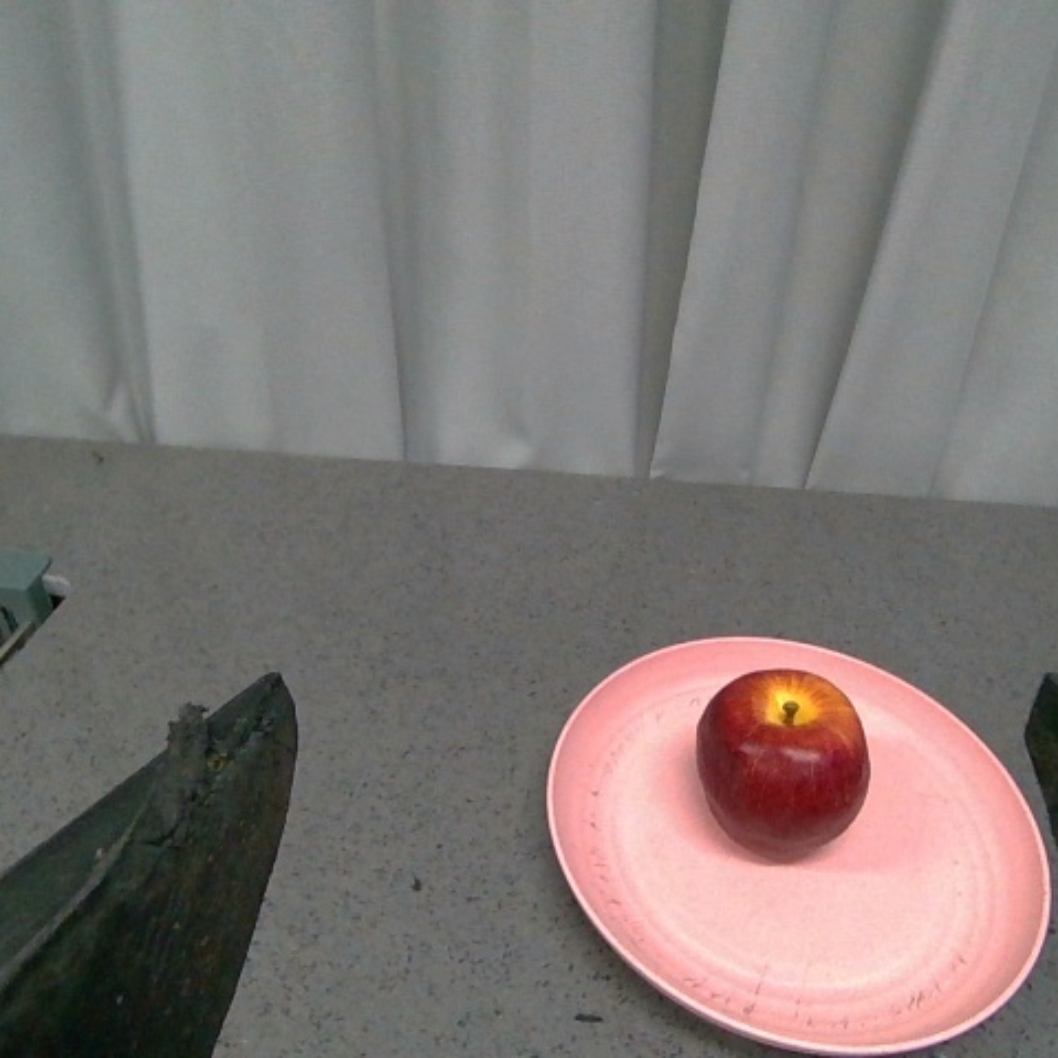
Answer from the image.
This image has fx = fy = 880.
The width across the apple works out to 7.3 centimetres.
A straight line from the apple at x=781, y=743 to the plate at x=878, y=946 would be 9.5 centimetres long.
